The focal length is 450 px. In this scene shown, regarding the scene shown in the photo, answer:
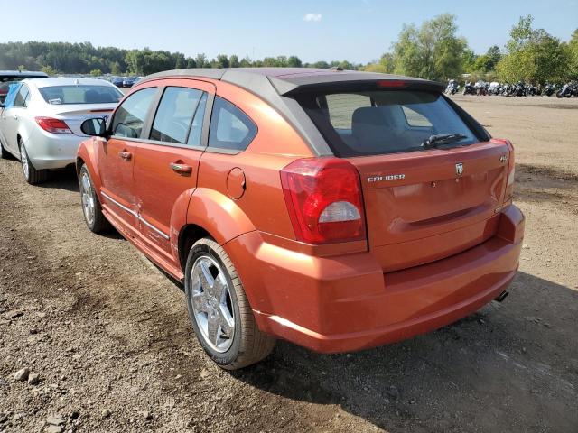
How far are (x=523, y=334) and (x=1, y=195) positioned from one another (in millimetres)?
6948

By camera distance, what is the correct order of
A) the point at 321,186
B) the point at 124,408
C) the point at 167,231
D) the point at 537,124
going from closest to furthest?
1. the point at 321,186
2. the point at 124,408
3. the point at 167,231
4. the point at 537,124

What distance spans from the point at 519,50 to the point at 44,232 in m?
52.9

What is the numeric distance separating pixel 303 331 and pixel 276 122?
3.43 feet

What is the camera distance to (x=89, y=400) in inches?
97.8

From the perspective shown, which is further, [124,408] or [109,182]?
[109,182]

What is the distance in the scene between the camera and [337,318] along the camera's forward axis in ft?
6.74

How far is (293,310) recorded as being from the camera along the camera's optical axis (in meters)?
2.15

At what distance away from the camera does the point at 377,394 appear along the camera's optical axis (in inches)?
101

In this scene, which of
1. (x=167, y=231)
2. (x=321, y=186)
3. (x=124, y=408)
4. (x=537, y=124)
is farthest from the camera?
(x=537, y=124)

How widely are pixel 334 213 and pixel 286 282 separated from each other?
0.40 m

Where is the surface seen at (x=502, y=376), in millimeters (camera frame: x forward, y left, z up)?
(2699, -1270, -953)

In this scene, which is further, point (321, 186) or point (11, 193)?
point (11, 193)

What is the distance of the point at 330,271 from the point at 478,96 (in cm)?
5449

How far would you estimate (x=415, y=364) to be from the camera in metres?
2.81

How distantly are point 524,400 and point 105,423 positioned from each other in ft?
7.37

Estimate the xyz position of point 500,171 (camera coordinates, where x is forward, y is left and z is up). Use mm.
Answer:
(2660, -1241, 262)

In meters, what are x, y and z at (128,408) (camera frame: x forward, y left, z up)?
(2.43, 0.86, -1.03)

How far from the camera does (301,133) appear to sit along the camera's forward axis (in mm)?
2193

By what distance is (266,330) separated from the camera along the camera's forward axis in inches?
91.6

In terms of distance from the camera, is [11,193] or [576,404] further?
[11,193]

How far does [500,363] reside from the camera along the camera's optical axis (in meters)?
2.82

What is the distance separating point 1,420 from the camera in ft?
7.63
